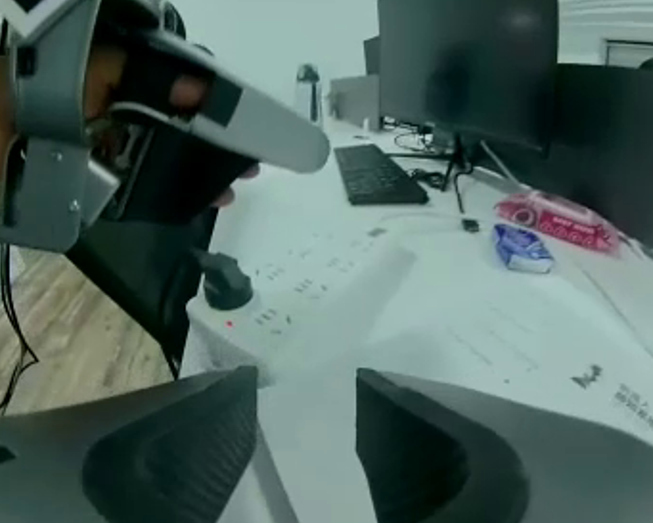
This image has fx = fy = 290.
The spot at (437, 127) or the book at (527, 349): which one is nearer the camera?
the book at (527, 349)
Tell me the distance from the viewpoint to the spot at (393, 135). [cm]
108.4 cm
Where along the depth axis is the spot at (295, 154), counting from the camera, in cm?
13.5 cm
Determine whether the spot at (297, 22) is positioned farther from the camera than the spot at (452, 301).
yes
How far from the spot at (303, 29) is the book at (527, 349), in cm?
285.6 cm
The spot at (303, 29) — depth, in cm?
208.3 cm
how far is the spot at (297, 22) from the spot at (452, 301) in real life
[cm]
280.6 cm
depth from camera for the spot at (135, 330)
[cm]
127.5 cm
